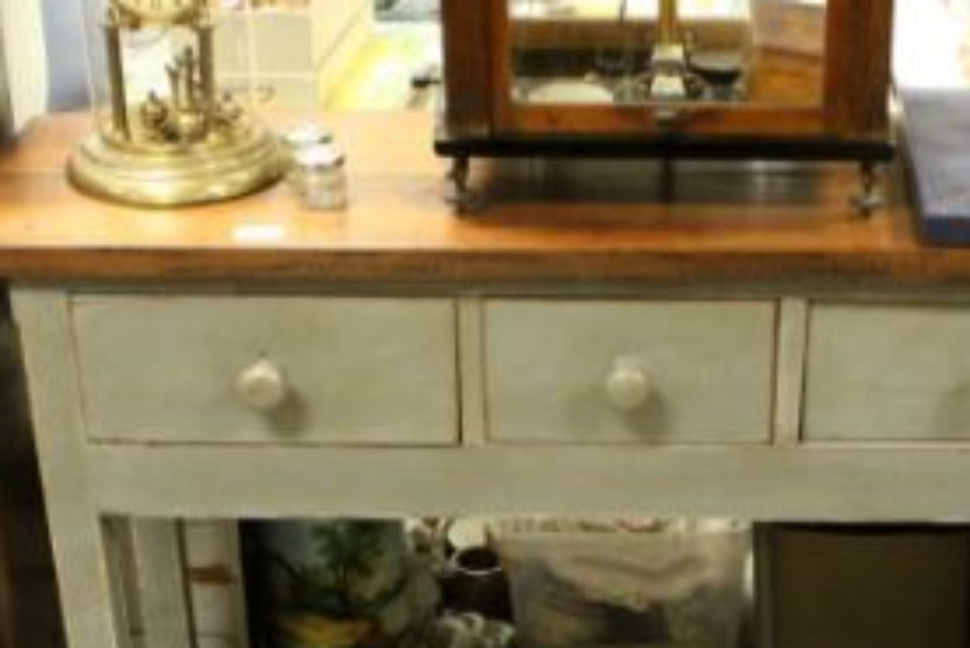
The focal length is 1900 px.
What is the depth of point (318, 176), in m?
1.604
